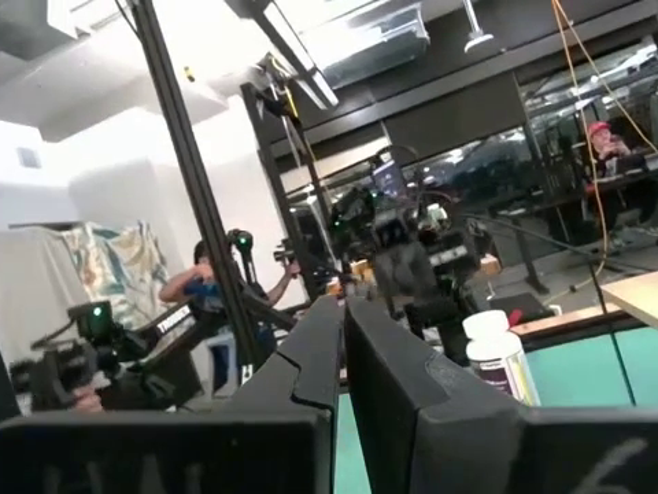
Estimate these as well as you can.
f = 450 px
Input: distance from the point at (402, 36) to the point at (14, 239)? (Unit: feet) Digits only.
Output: 10.1
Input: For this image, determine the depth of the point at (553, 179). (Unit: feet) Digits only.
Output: 12.4
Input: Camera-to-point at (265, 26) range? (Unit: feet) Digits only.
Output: 8.6
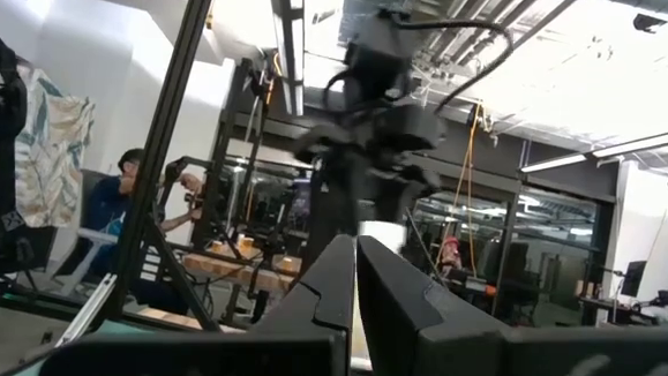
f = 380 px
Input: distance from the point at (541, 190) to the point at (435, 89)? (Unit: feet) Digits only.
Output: 6.3
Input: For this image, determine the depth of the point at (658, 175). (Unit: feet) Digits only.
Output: 13.7
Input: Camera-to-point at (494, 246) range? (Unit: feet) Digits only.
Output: 14.3
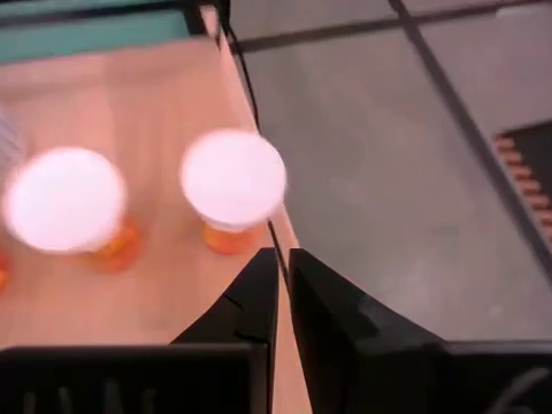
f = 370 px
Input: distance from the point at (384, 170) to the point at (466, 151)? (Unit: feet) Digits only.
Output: 1.2
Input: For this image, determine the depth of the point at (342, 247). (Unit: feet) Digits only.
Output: 4.3
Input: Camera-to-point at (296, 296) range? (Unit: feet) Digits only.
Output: 0.3
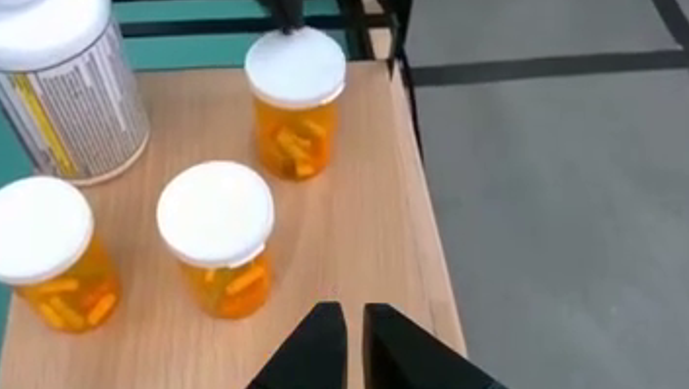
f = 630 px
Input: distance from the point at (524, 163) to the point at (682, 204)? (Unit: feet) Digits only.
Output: 1.3
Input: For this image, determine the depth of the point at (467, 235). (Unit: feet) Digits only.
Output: 4.9
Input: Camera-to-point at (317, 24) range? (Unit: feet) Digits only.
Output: 2.0
